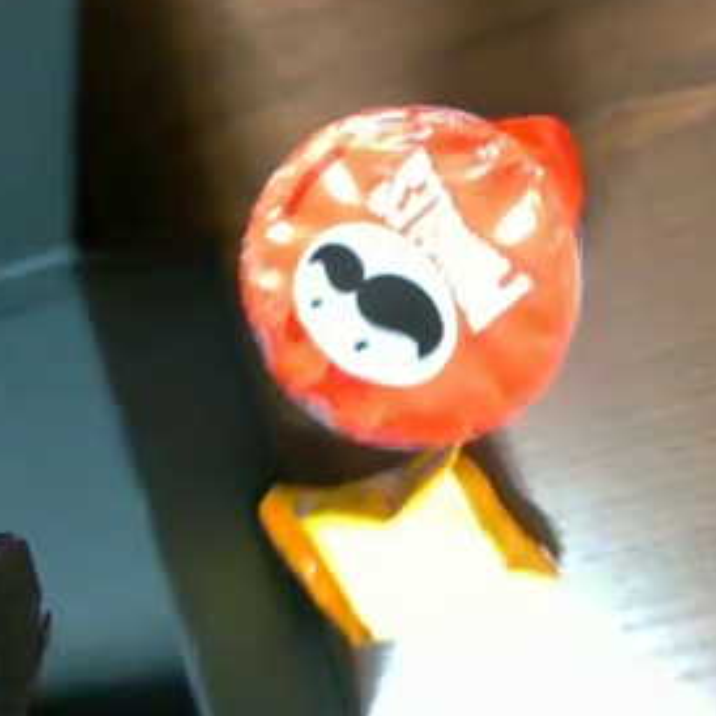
width of the red can? Answer: Approx. 7 centimeters
quick check: the red can or the yellow packet closer to cam? Answer: The red can
Estimate the distance that separates the yellow packet at column 390, row 539 and the red can at column 411, row 278. Answer: Approx. 12 centimeters
